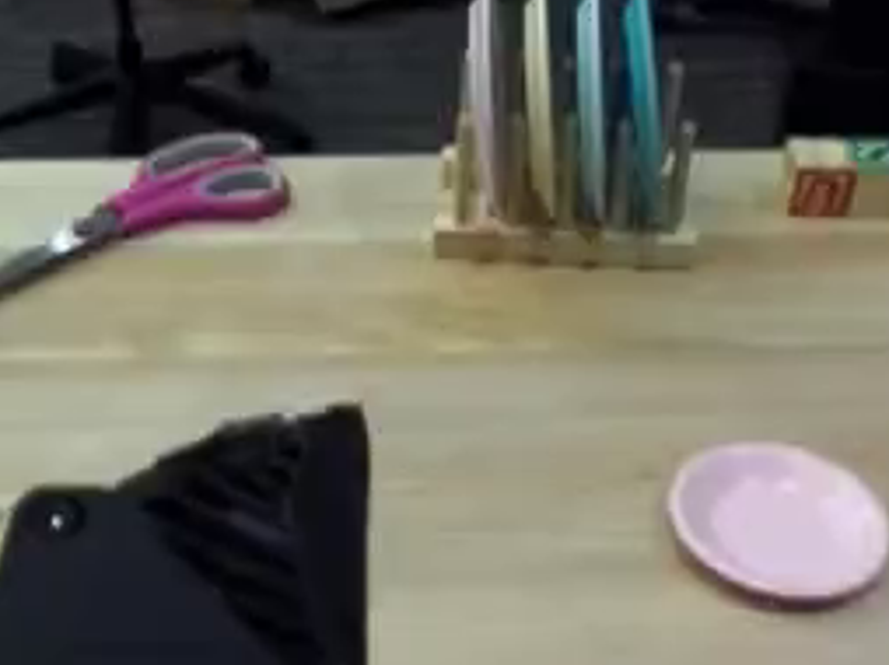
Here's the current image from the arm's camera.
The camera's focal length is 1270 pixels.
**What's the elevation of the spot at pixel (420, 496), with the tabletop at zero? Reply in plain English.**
It's 0.000 meters up.

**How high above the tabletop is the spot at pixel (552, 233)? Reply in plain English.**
It's 0.016 meters up.

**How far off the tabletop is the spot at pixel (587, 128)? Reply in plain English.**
It's 0.079 meters up.

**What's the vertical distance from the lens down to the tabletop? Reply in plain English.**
It's 0.348 meters up.

